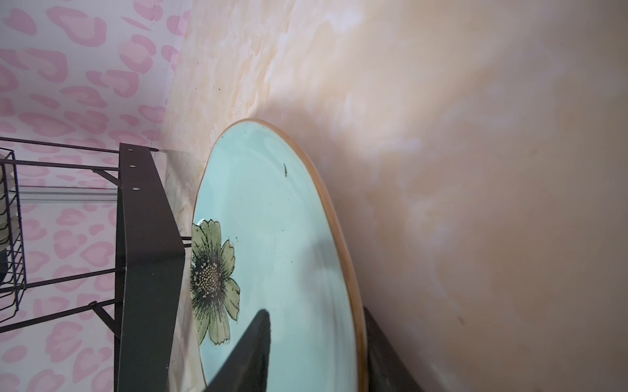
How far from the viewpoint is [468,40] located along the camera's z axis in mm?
70

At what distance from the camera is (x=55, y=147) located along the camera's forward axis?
0.52 meters

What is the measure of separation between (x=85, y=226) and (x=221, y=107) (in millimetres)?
780

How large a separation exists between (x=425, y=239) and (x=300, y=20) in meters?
0.13

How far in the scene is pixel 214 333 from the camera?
0.595ft

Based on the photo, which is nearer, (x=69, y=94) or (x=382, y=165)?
(x=382, y=165)

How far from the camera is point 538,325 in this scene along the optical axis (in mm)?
57

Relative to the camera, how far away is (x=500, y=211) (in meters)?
0.06

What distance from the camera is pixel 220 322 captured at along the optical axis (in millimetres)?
177

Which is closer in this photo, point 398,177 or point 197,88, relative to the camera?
point 398,177

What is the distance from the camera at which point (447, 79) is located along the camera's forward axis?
0.07m

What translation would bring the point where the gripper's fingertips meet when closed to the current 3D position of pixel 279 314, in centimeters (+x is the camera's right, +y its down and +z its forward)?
(-1.7, 1.2, 3.0)

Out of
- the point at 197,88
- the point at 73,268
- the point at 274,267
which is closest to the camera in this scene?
the point at 274,267

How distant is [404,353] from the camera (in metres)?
0.08

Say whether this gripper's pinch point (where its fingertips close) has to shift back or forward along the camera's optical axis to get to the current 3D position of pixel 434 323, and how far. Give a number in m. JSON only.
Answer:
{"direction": "back", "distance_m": 0.019}

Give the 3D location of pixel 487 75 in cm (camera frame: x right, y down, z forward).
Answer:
(5.3, -3.4, 6.6)

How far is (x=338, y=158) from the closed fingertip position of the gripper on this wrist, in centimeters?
7.1

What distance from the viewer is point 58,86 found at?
1.322 ft

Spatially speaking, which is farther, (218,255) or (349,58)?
(218,255)

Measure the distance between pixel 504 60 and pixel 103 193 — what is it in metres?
0.98

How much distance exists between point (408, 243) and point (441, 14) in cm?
7.6

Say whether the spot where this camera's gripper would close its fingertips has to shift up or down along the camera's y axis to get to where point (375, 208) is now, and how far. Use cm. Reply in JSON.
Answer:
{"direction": "up", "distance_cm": 4.6}

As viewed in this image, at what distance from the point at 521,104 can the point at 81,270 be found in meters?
0.96

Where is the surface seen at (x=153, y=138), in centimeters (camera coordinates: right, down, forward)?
(-41.4, -14.3, 57.1)

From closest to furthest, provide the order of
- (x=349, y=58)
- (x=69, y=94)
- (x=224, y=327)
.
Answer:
(x=349, y=58), (x=224, y=327), (x=69, y=94)

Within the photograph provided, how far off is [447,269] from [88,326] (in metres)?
0.91

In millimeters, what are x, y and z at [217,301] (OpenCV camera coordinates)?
(-80, 82, 184)
